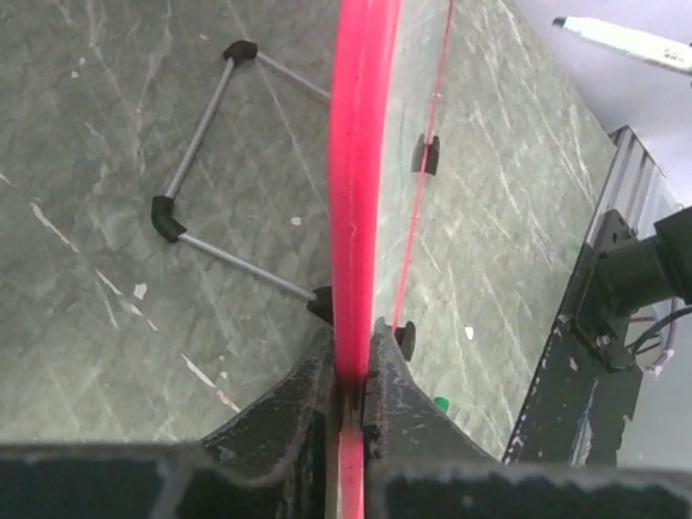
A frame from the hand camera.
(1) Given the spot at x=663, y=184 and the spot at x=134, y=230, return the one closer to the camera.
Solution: the spot at x=134, y=230
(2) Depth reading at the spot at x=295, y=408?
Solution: 9.4 centimeters
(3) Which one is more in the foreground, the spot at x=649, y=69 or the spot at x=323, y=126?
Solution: the spot at x=323, y=126
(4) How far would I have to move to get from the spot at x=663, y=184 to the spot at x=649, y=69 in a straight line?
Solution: 15.9 centimeters
